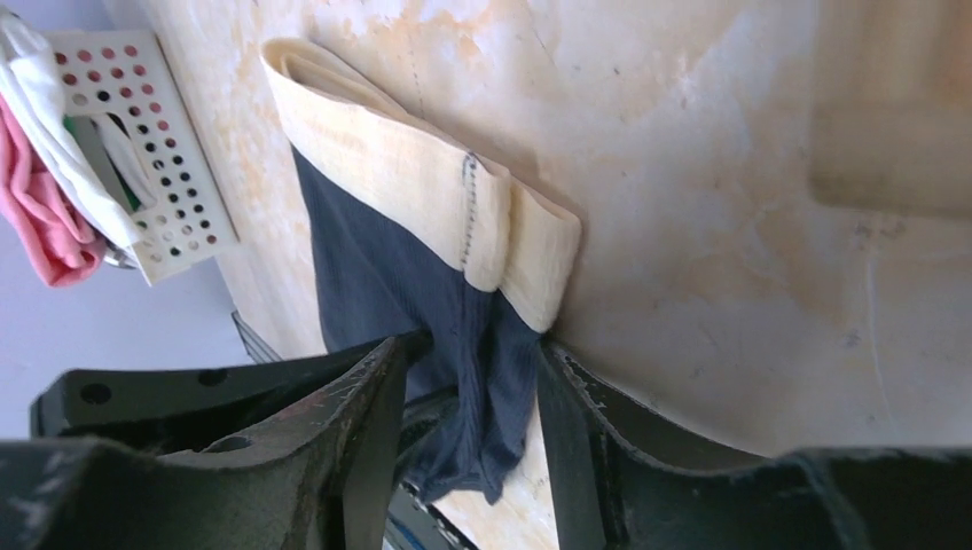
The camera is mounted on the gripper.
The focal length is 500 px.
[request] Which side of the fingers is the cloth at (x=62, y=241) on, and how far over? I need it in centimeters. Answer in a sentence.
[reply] Measured left/right from the fingertips, the cloth at (x=62, y=241) sits 33.3 cm left.
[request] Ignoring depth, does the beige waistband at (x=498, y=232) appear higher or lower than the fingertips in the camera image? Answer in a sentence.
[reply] The beige waistband at (x=498, y=232) is higher in the camera image.
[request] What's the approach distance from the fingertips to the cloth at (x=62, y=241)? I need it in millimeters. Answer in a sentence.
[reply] The approach-axis offset between the TCP and the cloth at (x=62, y=241) is 194 mm.
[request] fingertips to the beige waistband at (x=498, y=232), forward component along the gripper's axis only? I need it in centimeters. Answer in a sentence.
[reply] The approach depth from the fingertips to the beige waistband at (x=498, y=232) is about 1.1 cm.
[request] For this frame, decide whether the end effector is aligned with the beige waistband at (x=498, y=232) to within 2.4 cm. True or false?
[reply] false
